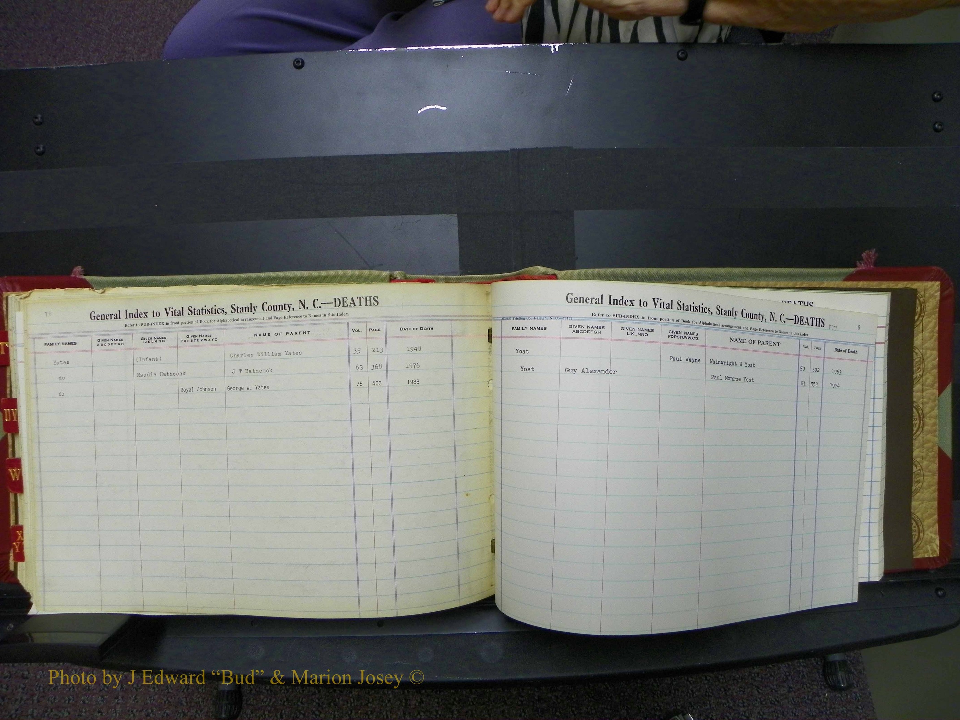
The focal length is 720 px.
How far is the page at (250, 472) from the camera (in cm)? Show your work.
Opposite edges: (15, 450), (491, 450)
Real size ~ 33.6 cm
Apparent size = 491 - 15 = 476 px
Depth = focal length * real size / apparent size = 720 * 33.6 / 476 = 50.8 cm
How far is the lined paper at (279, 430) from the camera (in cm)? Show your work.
Opposite edges: (14, 451), (493, 448)
Real size ~ 33.7 cm
Apparent size = sqrt((493 - 14)**2 + (451 - 448)**2) = 479 px
Depth = focal length * real size / apparent size = 720 * 33.7 / 479 = 50.7 cm
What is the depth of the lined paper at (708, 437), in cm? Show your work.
Opposite edges: (493, 456), (865, 456)
Real size ~ 25.8 cm
Apparent size = 865 - 493 = 372 px
Depth = focal length * real size / apparent size = 720 * 25.8 / 372 = 49.9 cm
